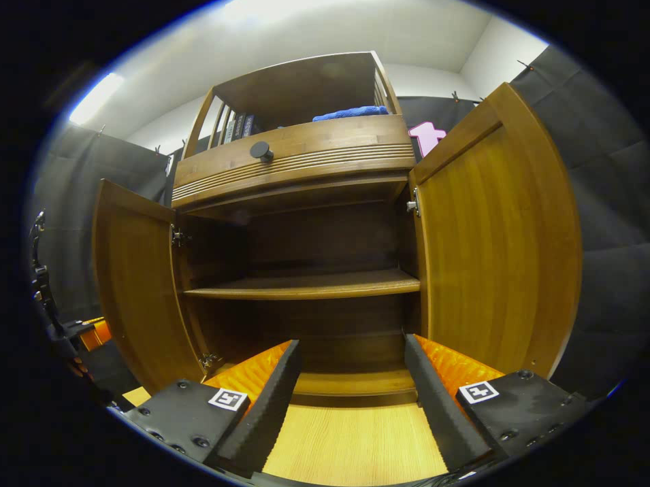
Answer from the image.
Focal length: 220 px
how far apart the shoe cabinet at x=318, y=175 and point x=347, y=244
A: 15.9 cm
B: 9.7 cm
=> A: 15.9 cm
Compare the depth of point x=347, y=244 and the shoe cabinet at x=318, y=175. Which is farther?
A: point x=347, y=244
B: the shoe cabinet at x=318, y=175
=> A: point x=347, y=244
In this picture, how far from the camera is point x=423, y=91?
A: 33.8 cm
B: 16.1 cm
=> A: 33.8 cm
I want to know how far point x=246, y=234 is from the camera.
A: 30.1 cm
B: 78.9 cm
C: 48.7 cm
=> A: 30.1 cm
